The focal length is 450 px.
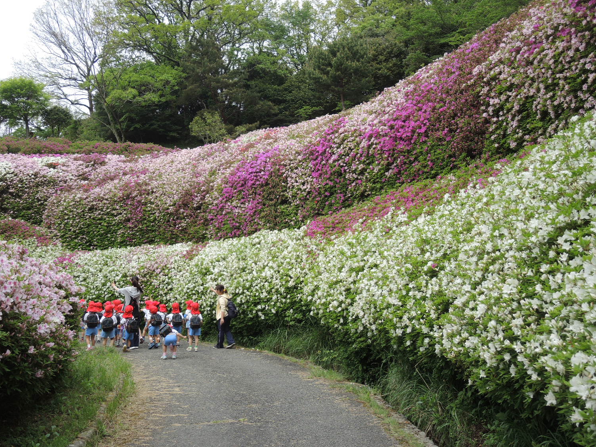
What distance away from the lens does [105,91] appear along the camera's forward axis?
35208 mm

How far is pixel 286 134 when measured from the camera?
54.8ft

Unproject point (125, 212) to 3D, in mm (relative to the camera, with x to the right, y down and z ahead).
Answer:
(-6921, -445, 17916)

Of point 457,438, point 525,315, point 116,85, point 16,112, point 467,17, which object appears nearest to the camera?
point 525,315

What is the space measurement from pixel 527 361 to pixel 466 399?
1527 millimetres

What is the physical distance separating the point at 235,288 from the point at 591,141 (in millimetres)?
7320

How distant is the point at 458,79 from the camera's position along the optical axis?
9065mm

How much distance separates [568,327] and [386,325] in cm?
254

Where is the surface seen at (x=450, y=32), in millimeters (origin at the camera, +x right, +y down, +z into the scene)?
(10082, -12665, 29724)

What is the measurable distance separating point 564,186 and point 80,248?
719 inches

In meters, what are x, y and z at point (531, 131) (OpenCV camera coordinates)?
(3.79, -1.50, 7.32)

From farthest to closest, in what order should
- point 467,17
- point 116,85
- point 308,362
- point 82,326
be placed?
point 116,85, point 467,17, point 82,326, point 308,362

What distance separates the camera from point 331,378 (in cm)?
648

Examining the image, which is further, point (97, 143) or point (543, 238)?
point (97, 143)

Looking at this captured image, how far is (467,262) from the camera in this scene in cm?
425

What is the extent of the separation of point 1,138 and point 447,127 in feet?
103

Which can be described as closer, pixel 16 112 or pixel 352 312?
pixel 352 312

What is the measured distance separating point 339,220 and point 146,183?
37.9 feet

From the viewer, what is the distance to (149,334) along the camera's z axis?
10510 mm

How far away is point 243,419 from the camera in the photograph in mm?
4914

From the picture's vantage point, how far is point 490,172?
24.0ft

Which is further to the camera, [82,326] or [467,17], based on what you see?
[467,17]

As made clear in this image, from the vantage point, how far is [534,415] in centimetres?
318
